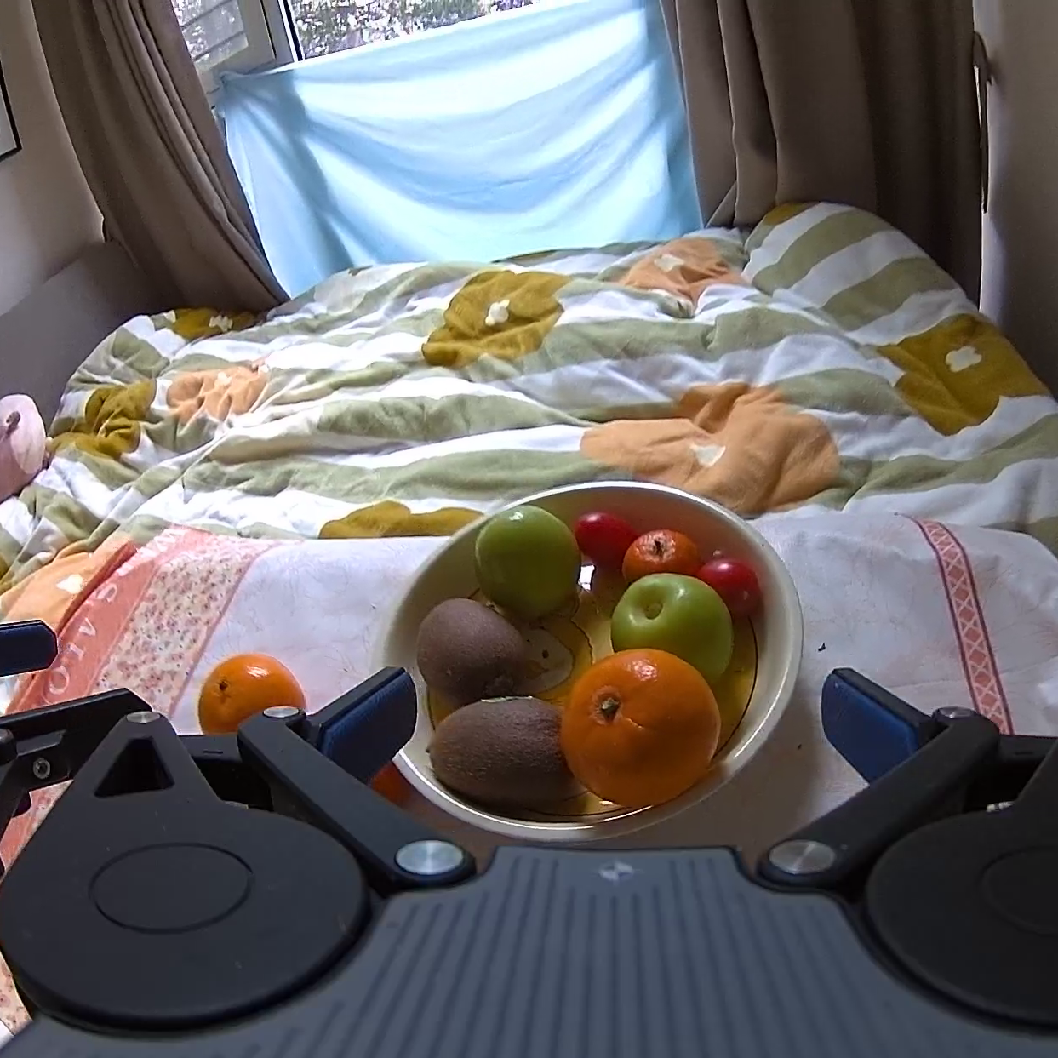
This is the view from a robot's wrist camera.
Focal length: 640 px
Input: Give the horizontal direction the round cream bowl at pixel x=784, y=597 has to move in to be centred in the image.
Output: left
Input: Would the large orange at pixel x=641, y=726 turn out narrow enough for fingers spreading to 1.5 inches? (yes/no)
Output: No
Input: Where the large orange at pixel x=641, y=726 currently is, that's where the green apples at pixel x=671, y=624 should go; what's the move in the camera's left/right, up/down and forward/back directions? (in inches)
Output: left by 0.6 / down by 1.1 / back by 1.9
